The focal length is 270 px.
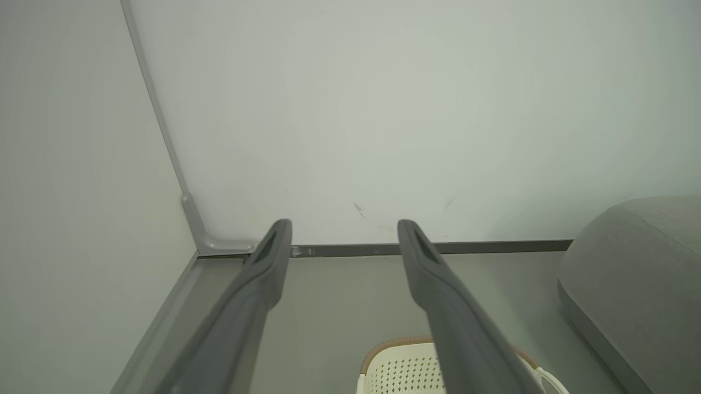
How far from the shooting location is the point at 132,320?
56.3 cm

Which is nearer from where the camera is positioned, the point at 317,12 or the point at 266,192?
the point at 317,12

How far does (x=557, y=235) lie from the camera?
3.001 ft

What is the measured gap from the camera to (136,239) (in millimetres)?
592

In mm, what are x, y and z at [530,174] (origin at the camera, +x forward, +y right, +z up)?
(793, 547, 104)

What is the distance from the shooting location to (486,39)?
61.5 cm

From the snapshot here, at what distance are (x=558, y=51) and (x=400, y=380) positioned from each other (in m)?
0.845

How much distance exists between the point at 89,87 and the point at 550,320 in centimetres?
120.7

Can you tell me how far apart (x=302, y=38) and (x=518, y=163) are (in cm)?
68.4

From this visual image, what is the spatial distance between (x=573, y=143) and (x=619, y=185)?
25.8cm

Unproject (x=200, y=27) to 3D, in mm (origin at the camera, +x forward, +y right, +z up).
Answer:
(604, -350, 425)

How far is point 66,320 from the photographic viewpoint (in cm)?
41.6

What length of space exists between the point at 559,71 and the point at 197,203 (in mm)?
1075

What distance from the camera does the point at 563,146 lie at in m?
0.746

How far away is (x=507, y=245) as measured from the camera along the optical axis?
0.931 m

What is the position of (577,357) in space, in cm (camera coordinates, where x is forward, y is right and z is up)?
(62.2, 56.1, -36.7)

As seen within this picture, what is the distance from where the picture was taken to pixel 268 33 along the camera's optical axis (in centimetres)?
61.3

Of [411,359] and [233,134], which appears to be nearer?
[411,359]

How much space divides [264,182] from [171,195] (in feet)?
0.827

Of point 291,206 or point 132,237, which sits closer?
point 132,237

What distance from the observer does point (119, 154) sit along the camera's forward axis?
554mm
